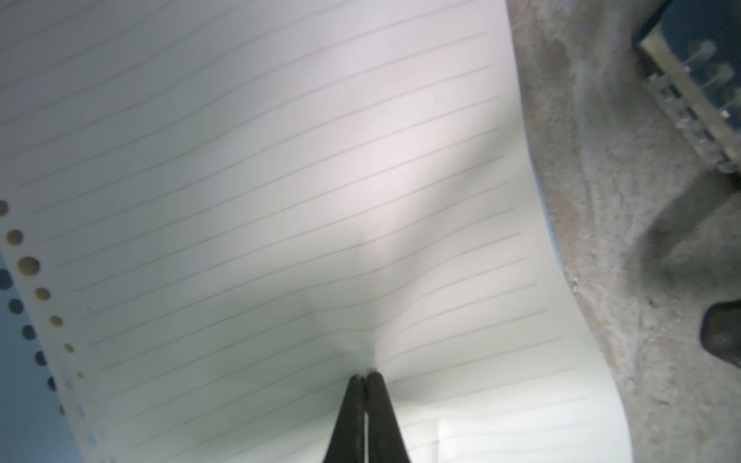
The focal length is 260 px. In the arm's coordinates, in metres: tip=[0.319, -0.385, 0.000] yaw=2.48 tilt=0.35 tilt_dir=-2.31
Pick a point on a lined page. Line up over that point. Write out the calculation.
Lined page: pixel (268, 188)
Going straight down, the gripper lands at: (366, 381)
Gap right in the image ≈ -0.030 m
Gap up in the image ≈ 0.065 m
Image right, in the arm's axes = (cos(yaw), sin(yaw)) = (cos(2.48), sin(2.48)) = (-0.789, 0.614)
Image up, in the arm's axes = (-sin(yaw), cos(yaw)) = (-0.614, -0.789)
Move = gap right · image right + gap up · image up = -0.030 · (-0.789, 0.614) + 0.065 · (-0.614, -0.789) = (-0.016, -0.070) m
New position = tip + move = (0.319, -0.385) + (-0.016, -0.070) = (0.303, -0.455) m
Distance to move = √((-0.016)² + (-0.070)²) = 0.072 m
Lined up to begin with (within 0.02 m)? 0.072 ≥ 0.02, so no
